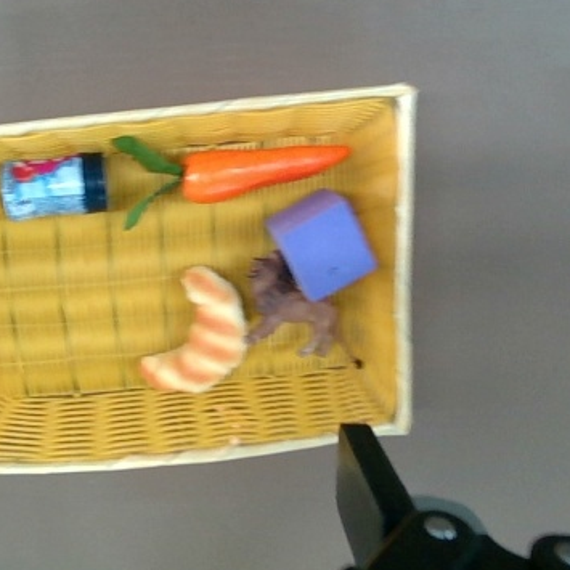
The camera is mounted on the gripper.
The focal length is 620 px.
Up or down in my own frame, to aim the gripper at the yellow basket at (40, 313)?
Down
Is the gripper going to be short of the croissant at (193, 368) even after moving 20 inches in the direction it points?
No
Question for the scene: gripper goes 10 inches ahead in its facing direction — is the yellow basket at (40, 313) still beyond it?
Yes
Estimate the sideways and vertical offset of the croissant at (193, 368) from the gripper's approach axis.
0.2 inches to the right, 4.5 inches down
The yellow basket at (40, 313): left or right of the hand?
Left
